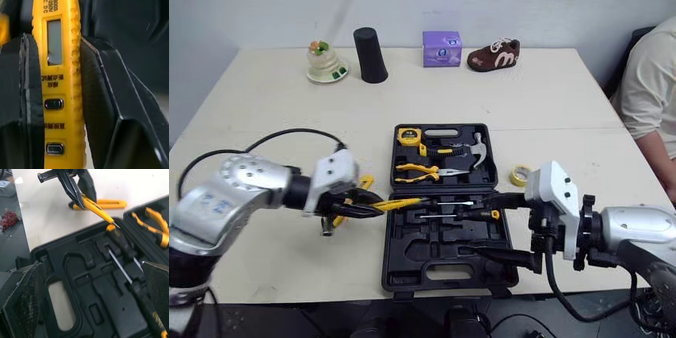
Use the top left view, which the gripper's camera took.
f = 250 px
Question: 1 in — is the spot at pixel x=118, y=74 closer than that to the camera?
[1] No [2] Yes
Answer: 1

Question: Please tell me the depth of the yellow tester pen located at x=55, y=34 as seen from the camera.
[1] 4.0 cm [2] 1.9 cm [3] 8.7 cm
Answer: 3

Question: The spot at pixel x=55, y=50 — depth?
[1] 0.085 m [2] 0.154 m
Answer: 1

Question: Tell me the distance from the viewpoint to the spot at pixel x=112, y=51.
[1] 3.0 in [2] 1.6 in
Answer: 1

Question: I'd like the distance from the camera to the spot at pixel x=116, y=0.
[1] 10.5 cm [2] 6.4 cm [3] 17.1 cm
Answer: 3

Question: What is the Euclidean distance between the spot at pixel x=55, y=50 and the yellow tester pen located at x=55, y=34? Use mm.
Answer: 6 mm.

